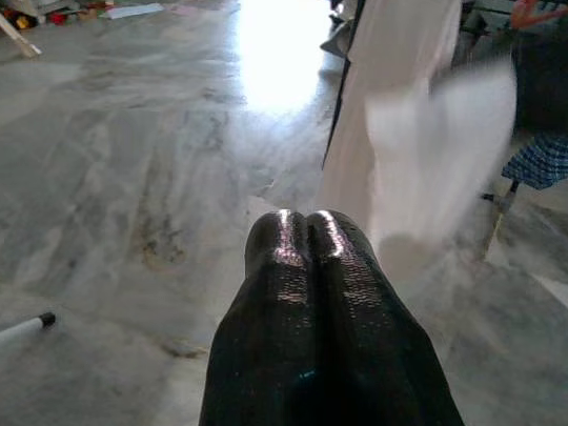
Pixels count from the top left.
[request] please estimate depth for the surface at x=183, y=302
(Unit: centimetres)
[reply] Approximately 95.8 cm.
[request] Looking at this photo, what's the depth of the surface at x=196, y=278? (Unit: centimetres)
[reply] Approximately 100.6 cm.
[request] If you measured from the camera, would the surface at x=508, y=295 or the surface at x=43, y=394 be closer?
[reply] The surface at x=43, y=394.
[request] Can you tell how far the surface at x=489, y=323 is from the camera? (Unit: centimetres)
[reply] Approximately 103.3 cm.
[request] Need depth of the surface at x=175, y=399 from the camera. (Unit: centimetres)
[reply] Approximately 82.5 cm.
